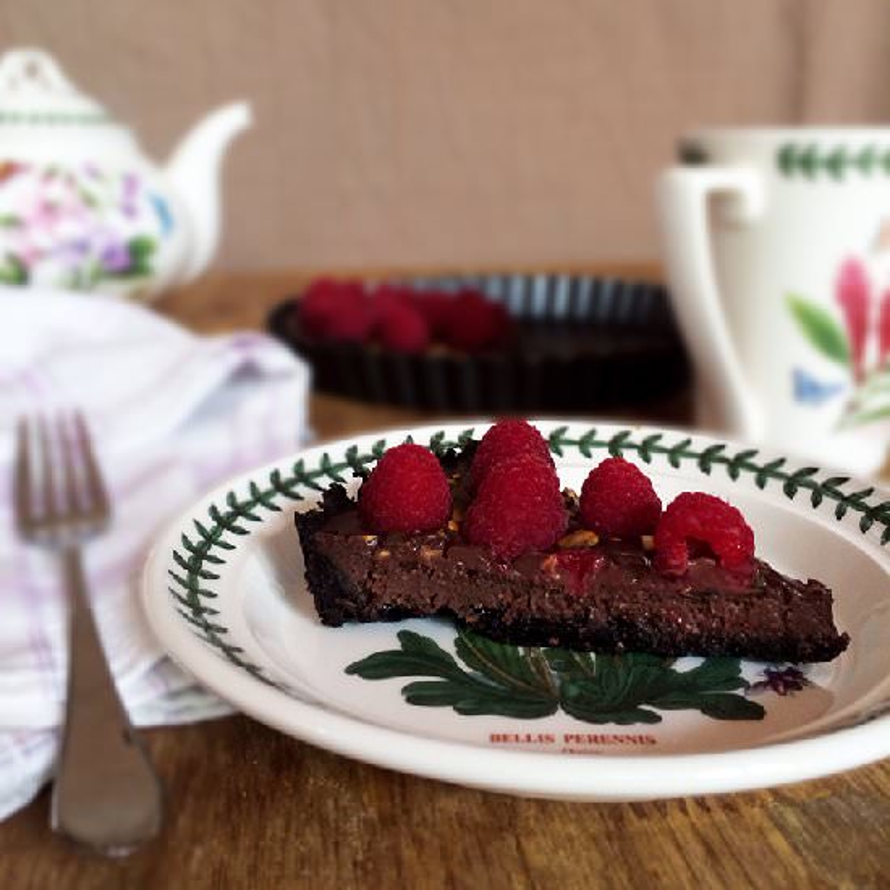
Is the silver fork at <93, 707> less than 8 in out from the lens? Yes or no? no
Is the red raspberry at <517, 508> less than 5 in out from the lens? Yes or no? no
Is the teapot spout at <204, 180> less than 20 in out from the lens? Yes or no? no
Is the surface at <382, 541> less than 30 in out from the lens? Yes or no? yes
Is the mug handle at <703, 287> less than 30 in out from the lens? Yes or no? yes
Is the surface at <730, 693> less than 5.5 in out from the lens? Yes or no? no
